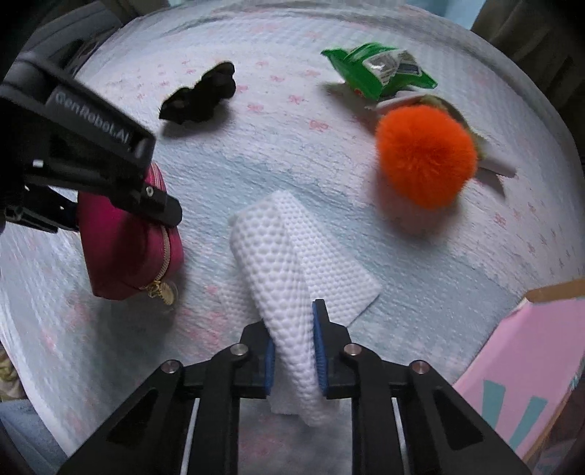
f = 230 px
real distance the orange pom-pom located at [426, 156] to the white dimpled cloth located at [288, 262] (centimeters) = 10
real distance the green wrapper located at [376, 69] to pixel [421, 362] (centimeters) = 20
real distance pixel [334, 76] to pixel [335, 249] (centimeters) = 17
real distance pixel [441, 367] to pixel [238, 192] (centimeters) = 19
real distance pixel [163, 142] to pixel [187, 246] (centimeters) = 11
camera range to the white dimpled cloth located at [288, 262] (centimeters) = 10
